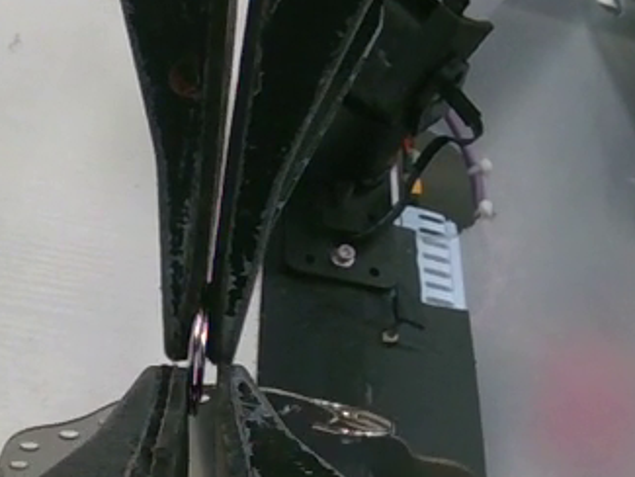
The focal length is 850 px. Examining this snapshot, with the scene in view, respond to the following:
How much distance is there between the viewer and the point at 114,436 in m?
0.103

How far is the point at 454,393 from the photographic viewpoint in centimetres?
47.0

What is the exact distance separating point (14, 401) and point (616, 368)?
0.350 m

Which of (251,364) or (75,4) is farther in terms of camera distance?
(75,4)

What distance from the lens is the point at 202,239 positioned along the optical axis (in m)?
0.142

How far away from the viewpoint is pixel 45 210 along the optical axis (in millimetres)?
450

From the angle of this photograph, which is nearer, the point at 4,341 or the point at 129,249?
the point at 4,341

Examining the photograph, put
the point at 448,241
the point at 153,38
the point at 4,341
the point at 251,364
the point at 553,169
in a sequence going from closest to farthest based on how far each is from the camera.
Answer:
the point at 153,38 < the point at 4,341 < the point at 251,364 < the point at 448,241 < the point at 553,169

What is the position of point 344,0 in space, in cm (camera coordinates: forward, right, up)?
(12.5, 0.3, 3.4)

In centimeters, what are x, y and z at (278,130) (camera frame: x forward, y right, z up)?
(13.4, -0.6, 1.7)

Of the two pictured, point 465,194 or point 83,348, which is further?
point 465,194

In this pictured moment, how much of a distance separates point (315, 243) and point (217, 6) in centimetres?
37.2

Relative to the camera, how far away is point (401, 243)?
525mm

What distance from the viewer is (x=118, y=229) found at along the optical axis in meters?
0.459

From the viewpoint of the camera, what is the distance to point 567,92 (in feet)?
2.179

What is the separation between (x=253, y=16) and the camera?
0.405 ft

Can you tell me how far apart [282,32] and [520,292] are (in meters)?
0.436

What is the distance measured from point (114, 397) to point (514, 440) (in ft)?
0.709

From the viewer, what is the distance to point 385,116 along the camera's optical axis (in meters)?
0.476

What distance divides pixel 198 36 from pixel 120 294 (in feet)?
1.072

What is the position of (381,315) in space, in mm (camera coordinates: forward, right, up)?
(485, 35, -44)

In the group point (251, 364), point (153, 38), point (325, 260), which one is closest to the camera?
point (153, 38)

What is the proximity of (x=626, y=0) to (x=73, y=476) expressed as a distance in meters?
0.757
